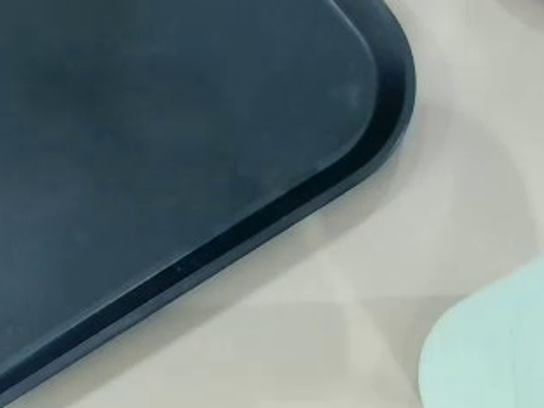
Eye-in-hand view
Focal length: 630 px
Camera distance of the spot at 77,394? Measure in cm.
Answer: 23.4 centimetres
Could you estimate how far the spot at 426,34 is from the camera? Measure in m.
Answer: 0.281 metres
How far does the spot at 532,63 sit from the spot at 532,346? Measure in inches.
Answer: 7.6 inches
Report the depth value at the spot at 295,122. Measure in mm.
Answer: 262 millimetres
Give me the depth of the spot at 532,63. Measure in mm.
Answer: 280 millimetres
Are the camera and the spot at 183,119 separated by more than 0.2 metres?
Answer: yes
